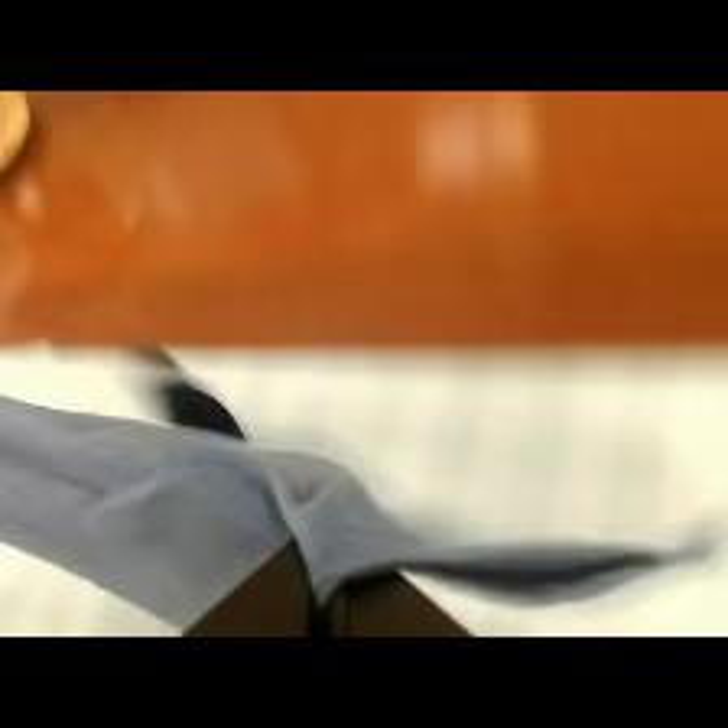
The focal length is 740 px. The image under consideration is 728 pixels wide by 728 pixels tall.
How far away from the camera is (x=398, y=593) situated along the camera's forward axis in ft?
0.49

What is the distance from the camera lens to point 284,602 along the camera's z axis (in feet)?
0.47
